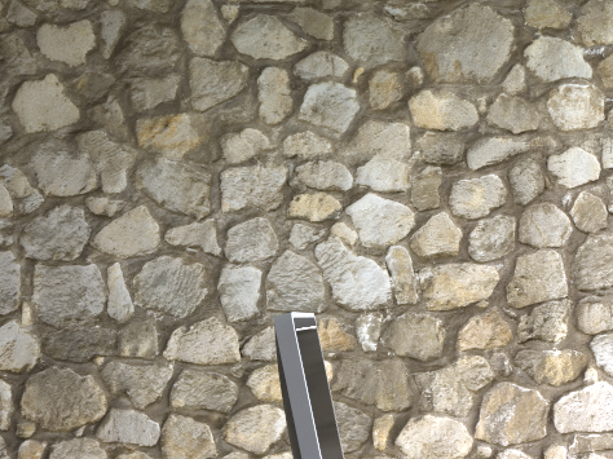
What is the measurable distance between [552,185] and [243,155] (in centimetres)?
89

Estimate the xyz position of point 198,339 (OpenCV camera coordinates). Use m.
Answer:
(-0.30, 0.31, 3.25)

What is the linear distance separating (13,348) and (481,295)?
4.34 feet

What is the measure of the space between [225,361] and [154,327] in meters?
0.22

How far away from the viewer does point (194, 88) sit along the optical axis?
10.9ft

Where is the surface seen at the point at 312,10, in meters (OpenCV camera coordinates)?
(0.02, -0.63, 3.31)

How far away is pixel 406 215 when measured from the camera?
128 inches

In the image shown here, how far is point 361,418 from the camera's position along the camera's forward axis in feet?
10.5

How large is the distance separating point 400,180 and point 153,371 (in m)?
0.88

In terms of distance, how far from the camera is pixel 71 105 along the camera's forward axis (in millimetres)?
3332

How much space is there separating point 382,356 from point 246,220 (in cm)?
54

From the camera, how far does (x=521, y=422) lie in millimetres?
3179

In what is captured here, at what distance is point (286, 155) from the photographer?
3.29m

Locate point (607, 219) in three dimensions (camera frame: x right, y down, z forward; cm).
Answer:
(86, -3, 322)

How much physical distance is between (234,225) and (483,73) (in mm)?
835

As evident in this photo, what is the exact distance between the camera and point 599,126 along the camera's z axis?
3231 millimetres

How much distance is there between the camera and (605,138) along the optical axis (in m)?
3.22

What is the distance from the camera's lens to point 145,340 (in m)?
3.27
